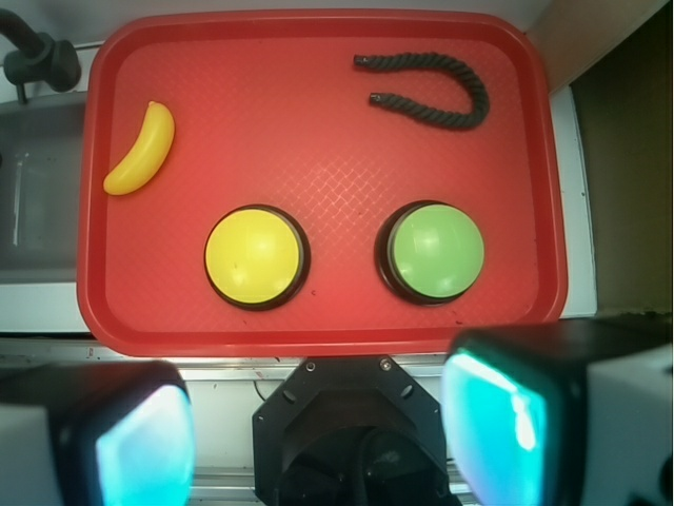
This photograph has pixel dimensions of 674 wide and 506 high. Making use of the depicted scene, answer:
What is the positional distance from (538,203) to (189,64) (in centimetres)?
34.0

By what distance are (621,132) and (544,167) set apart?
0.226 ft

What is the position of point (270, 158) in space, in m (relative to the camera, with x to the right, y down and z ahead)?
(-0.043, -0.087, 0.302)

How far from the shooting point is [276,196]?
0.981 ft

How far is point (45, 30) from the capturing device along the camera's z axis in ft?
0.97

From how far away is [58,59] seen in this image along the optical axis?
288mm

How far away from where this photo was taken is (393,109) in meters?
0.30

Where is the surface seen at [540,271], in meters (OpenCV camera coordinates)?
(0.194, 0.012, 0.297)

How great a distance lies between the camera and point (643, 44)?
0.23 meters

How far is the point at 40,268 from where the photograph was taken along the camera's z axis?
0.979 ft

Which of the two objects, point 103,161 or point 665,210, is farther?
point 103,161

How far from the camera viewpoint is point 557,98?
0.32 meters

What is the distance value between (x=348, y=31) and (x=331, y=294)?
9.48 inches

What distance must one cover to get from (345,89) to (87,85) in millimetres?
234

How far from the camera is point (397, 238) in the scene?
0.27 metres

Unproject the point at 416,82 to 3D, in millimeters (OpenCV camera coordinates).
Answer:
(88, -160, 310)

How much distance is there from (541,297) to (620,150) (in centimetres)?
14.3

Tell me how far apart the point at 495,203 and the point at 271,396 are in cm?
25.2

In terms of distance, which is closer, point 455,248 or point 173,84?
point 455,248

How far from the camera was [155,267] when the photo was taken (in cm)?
29.2
